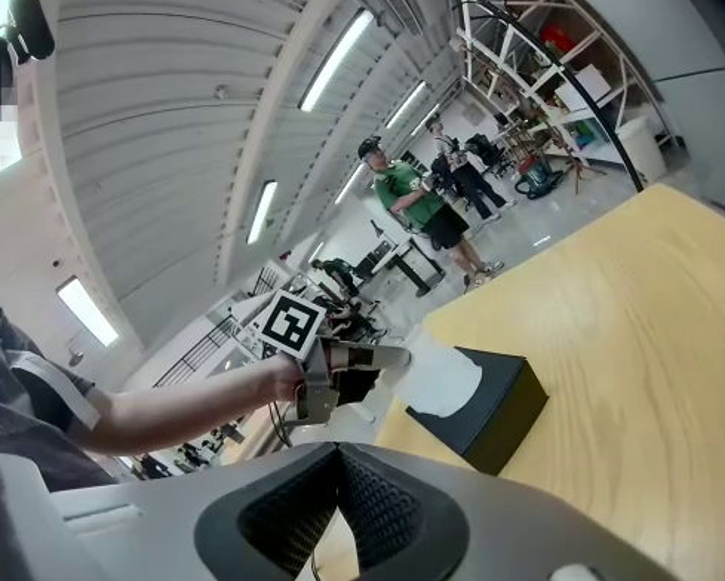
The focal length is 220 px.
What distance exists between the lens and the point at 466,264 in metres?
2.155

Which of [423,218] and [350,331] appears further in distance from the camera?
[350,331]

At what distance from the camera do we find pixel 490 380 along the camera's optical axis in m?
0.200

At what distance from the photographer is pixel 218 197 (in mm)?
2505

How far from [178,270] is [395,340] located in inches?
124.99

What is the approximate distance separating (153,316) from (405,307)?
389.5 cm

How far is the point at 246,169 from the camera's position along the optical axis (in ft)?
7.985

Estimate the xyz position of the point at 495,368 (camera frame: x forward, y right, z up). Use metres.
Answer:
(0.206, 0.139, -0.075)

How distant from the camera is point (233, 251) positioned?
11.592 ft

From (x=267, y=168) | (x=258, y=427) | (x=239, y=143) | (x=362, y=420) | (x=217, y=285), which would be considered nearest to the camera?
(x=258, y=427)

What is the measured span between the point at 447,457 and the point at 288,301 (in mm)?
278

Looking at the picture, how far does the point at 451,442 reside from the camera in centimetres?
17.5

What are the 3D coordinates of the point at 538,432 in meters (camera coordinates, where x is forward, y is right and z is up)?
(0.174, 0.189, -0.136)

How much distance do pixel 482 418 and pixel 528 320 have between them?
0.707 ft

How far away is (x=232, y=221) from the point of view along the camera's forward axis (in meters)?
2.979

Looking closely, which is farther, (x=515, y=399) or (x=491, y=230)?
(x=491, y=230)

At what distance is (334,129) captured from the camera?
3.535 meters

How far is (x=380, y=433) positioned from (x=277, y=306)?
0.302 meters

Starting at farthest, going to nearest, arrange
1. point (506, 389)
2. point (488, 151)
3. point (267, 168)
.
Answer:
point (488, 151), point (267, 168), point (506, 389)

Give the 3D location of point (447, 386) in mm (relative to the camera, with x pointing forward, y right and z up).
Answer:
(232, 98, -105)

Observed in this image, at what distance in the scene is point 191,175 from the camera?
1878mm

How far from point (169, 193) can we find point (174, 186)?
0.089 meters

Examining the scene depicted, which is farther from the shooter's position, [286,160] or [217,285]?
[217,285]
